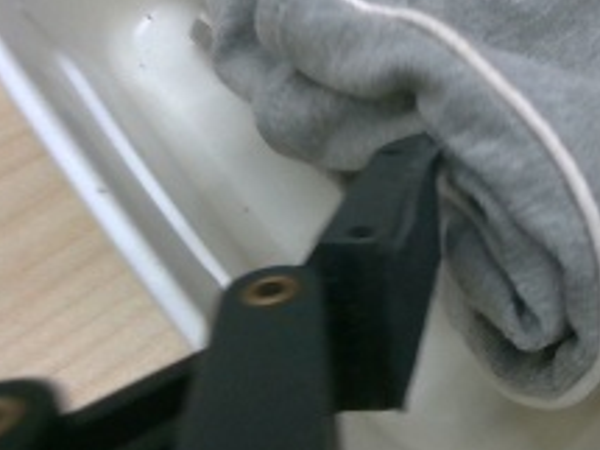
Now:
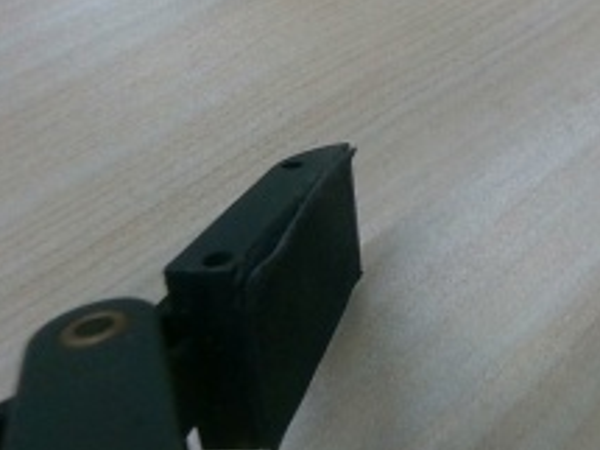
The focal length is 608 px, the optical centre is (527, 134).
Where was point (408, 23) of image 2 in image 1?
out of view
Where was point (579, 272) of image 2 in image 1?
out of view
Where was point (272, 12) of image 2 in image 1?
out of view
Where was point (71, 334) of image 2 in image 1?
on the gripper
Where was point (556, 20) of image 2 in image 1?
out of view
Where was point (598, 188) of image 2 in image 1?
out of view
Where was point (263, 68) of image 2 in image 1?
out of view
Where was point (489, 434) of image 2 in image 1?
out of view
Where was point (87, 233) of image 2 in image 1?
out of view
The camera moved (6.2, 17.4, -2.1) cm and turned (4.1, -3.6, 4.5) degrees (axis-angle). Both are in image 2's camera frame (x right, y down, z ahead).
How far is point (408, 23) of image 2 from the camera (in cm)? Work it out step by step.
Same point in image 1: out of view, so can't triangulate
Depth ≈ 13.9 cm
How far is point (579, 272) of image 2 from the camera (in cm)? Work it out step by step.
Same point in image 1: out of view, so can't triangulate
Depth ≈ 11.1 cm
